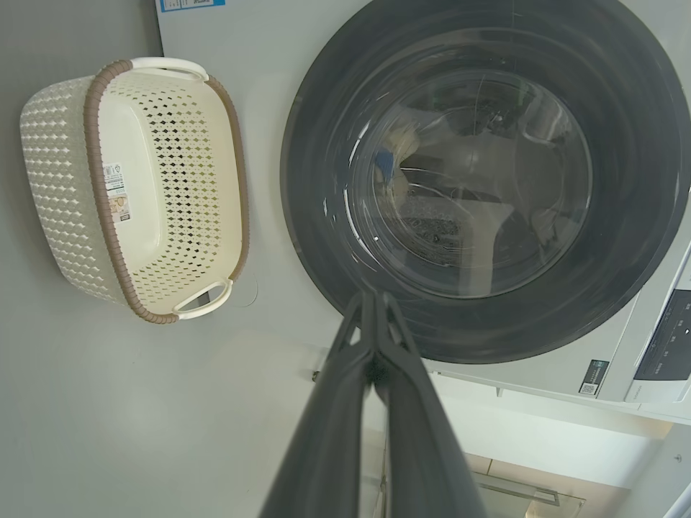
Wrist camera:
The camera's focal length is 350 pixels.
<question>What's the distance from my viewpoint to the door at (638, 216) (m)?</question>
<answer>0.37 meters.</answer>
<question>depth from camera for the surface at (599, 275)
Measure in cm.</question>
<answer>Its depth is about 39 centimeters.</answer>
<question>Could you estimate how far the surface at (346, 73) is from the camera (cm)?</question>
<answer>The depth is 41 centimeters.</answer>
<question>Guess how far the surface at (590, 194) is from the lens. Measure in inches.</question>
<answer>Looks like 16 inches.</answer>
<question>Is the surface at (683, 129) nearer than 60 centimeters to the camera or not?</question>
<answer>Yes.</answer>
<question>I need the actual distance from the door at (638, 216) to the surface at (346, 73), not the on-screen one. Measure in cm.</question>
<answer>They're about 37 centimeters apart.</answer>
